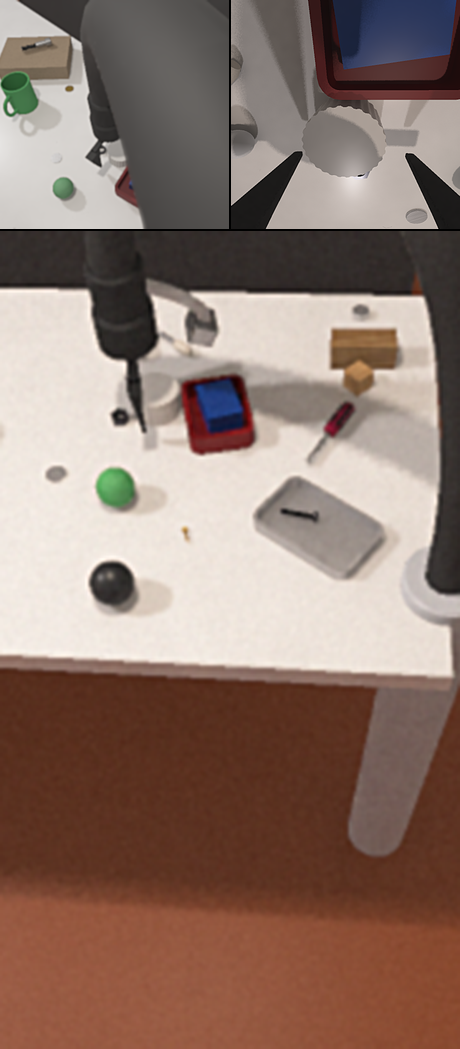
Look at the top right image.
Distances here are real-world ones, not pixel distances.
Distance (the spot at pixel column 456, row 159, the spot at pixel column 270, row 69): 181 millimetres.
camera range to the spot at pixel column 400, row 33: 64 millimetres.
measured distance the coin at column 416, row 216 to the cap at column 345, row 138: 151 millimetres.
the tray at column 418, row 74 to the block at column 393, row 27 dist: 44 millimetres.
